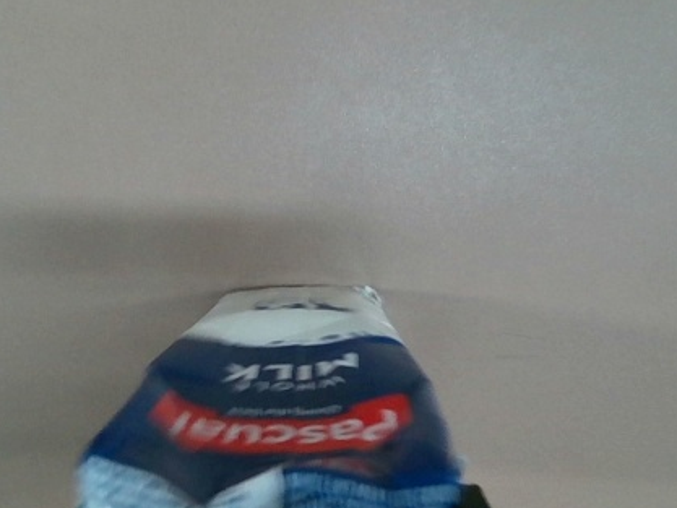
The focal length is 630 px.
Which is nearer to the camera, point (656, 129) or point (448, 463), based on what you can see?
point (448, 463)

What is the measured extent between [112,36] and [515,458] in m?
0.274

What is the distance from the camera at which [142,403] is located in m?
0.131

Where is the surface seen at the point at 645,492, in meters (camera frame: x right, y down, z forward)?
(0.155, 0.120, 0.313)

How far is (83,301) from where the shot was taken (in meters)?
0.292

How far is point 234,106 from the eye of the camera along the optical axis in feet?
0.926

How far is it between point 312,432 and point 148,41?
21.8 cm

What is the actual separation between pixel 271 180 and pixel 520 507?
0.203m

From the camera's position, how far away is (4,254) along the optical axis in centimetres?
28.8

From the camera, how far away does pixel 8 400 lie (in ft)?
0.973

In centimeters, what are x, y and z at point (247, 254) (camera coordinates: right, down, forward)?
(-4.2, 0.0, 29.1)

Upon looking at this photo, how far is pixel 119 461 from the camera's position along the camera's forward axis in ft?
0.333

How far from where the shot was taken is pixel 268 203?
11.35 inches

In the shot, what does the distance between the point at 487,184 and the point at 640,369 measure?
0.389 feet

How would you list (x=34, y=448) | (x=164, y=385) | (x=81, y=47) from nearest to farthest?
(x=164, y=385)
(x=81, y=47)
(x=34, y=448)

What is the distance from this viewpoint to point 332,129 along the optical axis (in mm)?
285

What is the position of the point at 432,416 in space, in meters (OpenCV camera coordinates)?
(0.021, 0.037, 0.141)

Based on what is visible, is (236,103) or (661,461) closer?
(236,103)

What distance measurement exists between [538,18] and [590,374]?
167mm

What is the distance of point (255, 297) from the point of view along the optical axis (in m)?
0.284

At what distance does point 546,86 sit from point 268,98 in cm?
12.5

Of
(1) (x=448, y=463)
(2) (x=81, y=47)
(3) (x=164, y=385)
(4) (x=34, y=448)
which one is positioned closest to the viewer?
(1) (x=448, y=463)

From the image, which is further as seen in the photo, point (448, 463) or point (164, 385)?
point (164, 385)
